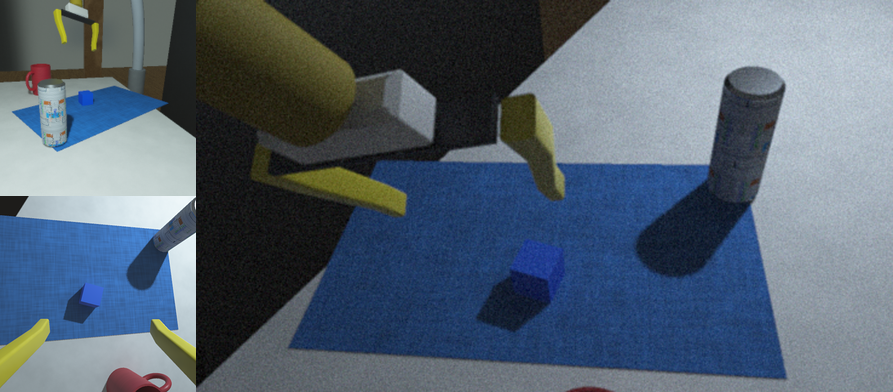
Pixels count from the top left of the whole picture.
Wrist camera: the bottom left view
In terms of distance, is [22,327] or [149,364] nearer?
[22,327]

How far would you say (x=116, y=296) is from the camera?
37.2 cm

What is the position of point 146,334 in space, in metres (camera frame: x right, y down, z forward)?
(0.107, 0.089, 0.375)

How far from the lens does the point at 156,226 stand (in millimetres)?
431

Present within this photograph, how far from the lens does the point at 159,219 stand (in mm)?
437

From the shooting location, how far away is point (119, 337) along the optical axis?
359 millimetres

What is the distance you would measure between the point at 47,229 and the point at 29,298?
150 millimetres

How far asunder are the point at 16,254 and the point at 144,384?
0.323 metres

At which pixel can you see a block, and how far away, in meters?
(91, 295), 0.322 meters

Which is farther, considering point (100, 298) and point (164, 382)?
point (164, 382)

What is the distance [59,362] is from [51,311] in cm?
9.7

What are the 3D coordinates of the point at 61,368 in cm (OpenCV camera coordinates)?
(-6.8, 14.0, 32.4)

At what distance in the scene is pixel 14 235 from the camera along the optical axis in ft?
1.135

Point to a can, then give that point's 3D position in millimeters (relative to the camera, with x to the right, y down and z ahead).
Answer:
[185, 224], at (163, -130, 315)

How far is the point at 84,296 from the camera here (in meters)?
0.319

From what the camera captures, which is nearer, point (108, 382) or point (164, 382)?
point (108, 382)

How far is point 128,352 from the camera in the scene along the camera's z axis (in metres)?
0.358

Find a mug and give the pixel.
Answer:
(131,382)

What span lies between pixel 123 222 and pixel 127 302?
0.194 meters

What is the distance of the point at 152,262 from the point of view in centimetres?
40.8
